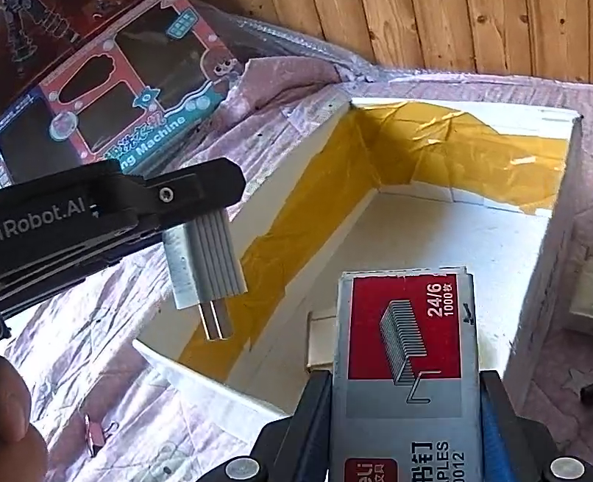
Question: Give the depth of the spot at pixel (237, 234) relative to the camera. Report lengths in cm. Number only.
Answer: 35.1

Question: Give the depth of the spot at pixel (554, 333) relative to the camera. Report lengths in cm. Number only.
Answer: 30.0

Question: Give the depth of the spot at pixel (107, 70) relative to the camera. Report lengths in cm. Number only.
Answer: 74.5

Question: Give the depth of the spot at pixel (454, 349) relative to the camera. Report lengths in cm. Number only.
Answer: 10.6

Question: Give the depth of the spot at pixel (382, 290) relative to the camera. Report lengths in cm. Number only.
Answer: 12.0

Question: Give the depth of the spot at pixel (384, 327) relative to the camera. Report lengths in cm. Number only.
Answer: 11.4

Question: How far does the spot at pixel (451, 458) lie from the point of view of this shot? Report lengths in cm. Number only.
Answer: 9.2

